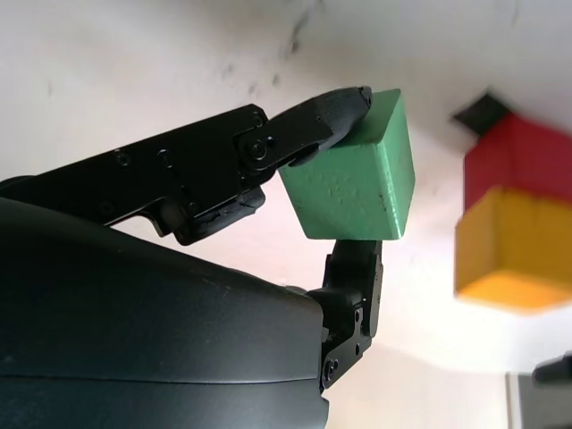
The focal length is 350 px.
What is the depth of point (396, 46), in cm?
18.4
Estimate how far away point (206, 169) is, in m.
0.085
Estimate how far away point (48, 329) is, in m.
0.047
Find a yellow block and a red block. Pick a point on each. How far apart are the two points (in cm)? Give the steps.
Yellow block: at (513, 237), depth ≈ 17.3 cm
Red block: at (525, 155), depth ≈ 18.8 cm
Gap across the image ≈ 4.6 cm
Depth gap = 18.8 − 17.3 = 1.5 cm
Straight-line distance = √(gap across the image² + depth gap²) = √(4.6² + 1.5²) = 4.8 cm
